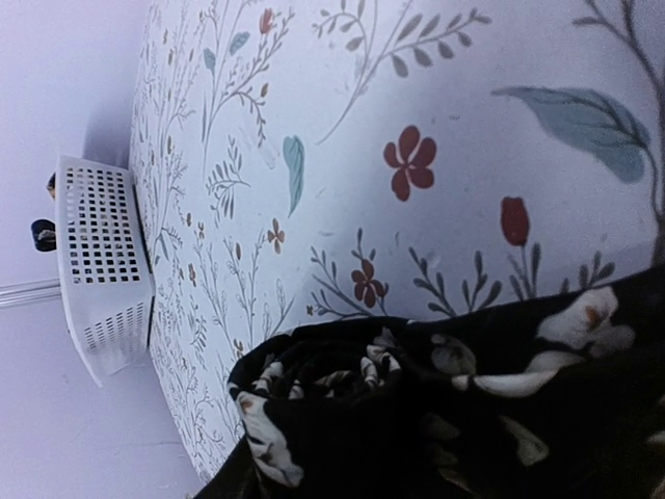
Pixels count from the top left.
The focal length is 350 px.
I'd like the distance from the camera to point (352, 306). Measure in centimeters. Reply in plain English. 10.4 centimetres or so.
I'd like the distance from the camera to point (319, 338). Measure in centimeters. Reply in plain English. 9.7 centimetres or so.
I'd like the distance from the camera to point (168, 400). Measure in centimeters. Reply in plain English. 48.2 centimetres or so.
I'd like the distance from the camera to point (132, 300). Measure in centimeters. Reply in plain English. 34.8 centimetres or so.
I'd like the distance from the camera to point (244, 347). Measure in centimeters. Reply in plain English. 17.8 centimetres or so.
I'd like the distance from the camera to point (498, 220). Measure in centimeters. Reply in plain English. 6.5 centimetres or so.
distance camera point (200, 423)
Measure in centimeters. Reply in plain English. The depth is 31.6 centimetres.
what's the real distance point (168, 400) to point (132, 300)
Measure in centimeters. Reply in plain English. Just about 23.0 centimetres.
